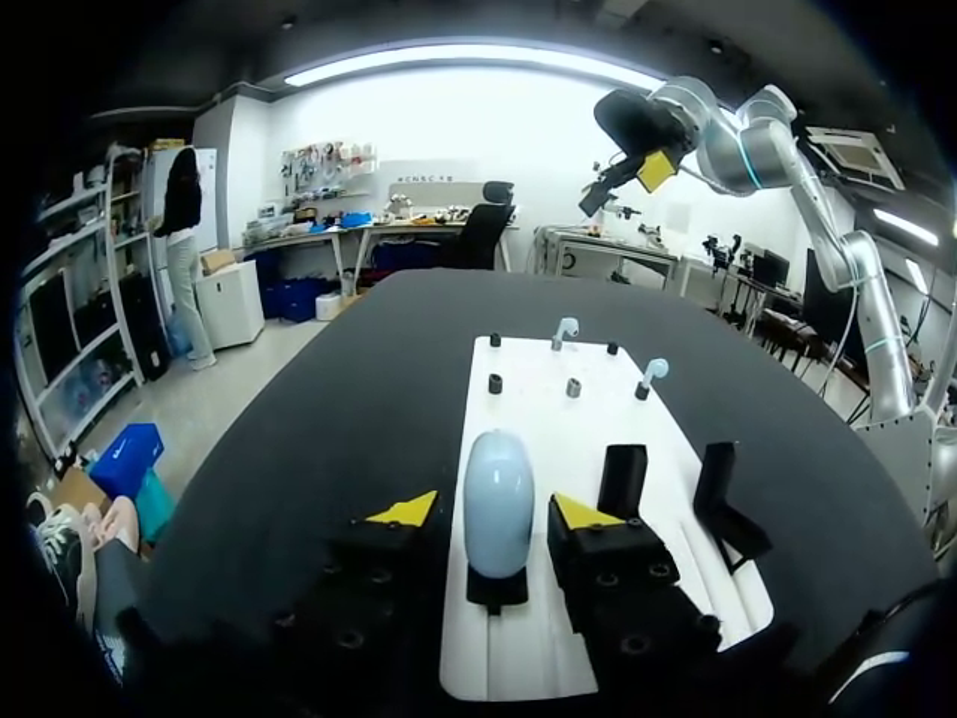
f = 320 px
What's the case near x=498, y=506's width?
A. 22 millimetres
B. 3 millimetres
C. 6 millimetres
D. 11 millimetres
A. 22 millimetres
